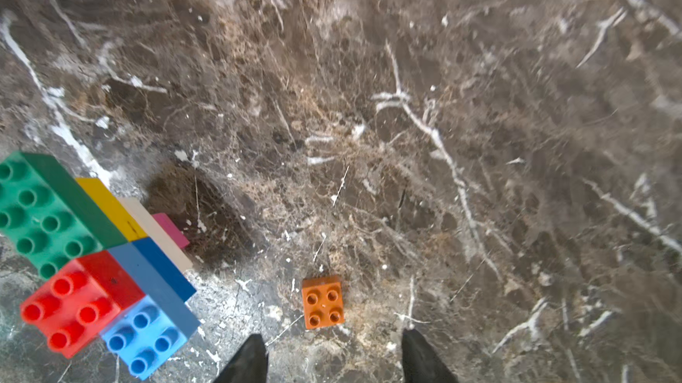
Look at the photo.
After img = np.fliplr(img), which side of the green brick at pixel <36, 204> is the square orange studded plastic brick at pixel <320, 290> on, right or left?
Answer: Left
To look directly at the green brick at pixel <36, 204>, should a person sharing the camera's viewpoint turn right or left?
Answer: Left
If you rotated this photo by 180 degrees, would the square orange studded plastic brick at pixel <320, 290> be the lower of the two, compared with the green brick at pixel <36, 204>?
Answer: No
